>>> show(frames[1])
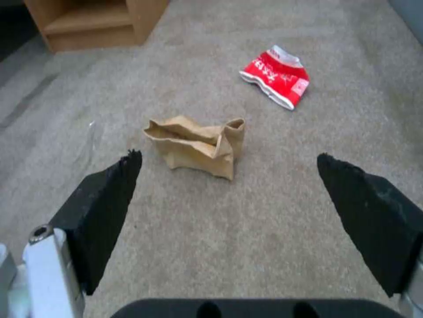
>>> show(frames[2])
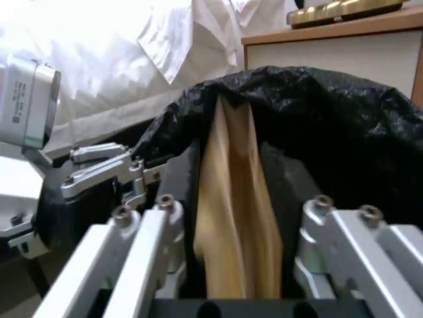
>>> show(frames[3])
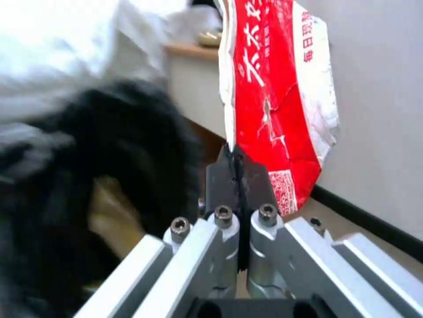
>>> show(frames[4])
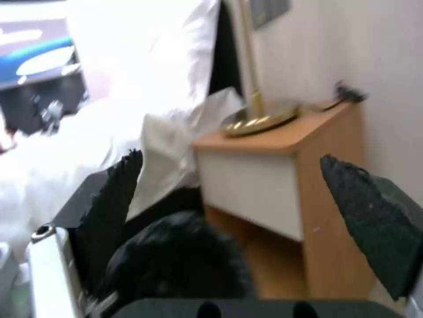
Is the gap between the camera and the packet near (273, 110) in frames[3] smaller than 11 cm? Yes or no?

no

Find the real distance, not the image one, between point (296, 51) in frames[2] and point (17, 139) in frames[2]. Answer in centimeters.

45.1 cm

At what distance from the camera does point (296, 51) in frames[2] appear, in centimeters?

43.9 cm

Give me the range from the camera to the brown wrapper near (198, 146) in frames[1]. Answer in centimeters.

35.2 cm

